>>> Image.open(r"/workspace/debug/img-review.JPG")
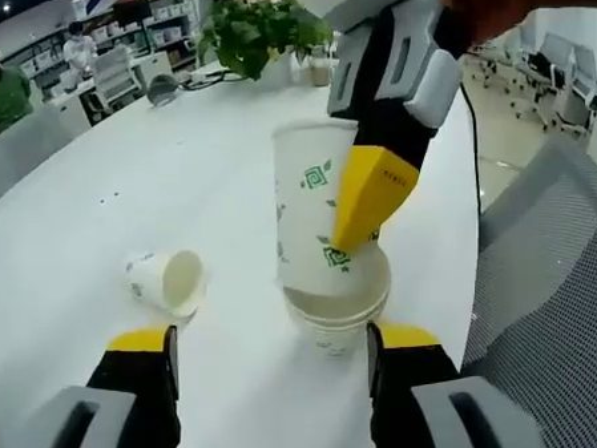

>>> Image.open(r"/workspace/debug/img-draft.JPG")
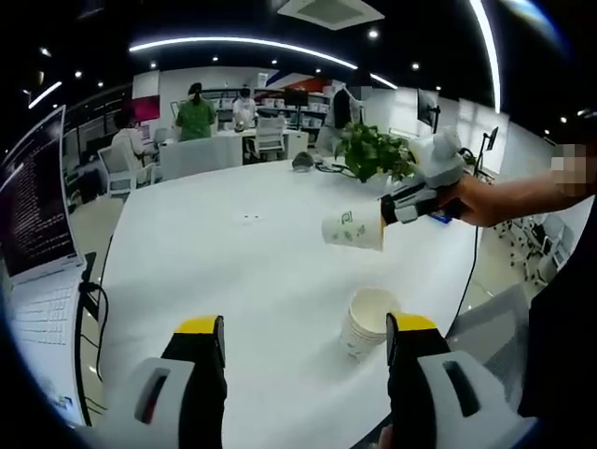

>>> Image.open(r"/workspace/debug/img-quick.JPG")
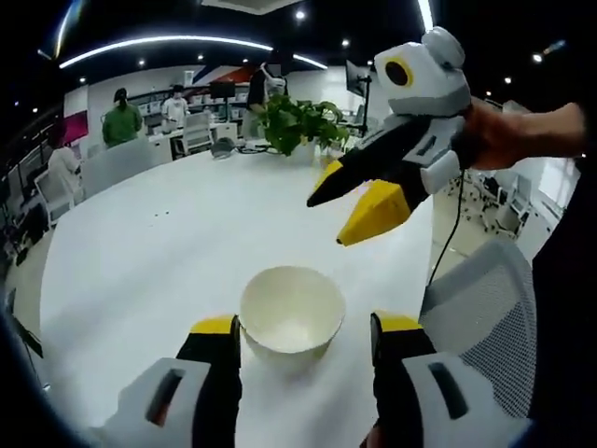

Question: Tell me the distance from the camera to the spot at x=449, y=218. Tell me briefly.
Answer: Somewhere near 2317 millimeters.

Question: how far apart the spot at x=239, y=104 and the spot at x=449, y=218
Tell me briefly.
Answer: Around 5671 millimeters, point to point.

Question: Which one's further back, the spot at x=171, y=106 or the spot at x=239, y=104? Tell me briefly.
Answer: That's the spot at x=239, y=104.

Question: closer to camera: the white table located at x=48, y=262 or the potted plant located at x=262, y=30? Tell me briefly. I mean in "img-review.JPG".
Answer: I'd say the white table.

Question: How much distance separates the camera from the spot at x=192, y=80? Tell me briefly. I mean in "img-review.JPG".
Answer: The depth is 974 millimeters.

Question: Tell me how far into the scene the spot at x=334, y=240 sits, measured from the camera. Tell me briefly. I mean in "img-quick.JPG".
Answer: 400 millimeters or so.

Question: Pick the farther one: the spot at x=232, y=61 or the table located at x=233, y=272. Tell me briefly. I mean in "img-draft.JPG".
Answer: The spot at x=232, y=61 is farther.

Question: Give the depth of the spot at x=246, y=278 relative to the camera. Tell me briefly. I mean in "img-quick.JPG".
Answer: Looks like 301 millimeters.

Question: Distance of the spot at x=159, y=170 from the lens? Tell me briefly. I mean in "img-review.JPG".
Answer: Depth: 509 millimeters.

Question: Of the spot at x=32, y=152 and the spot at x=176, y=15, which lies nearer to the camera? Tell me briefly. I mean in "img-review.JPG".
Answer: The spot at x=32, y=152 is closer.

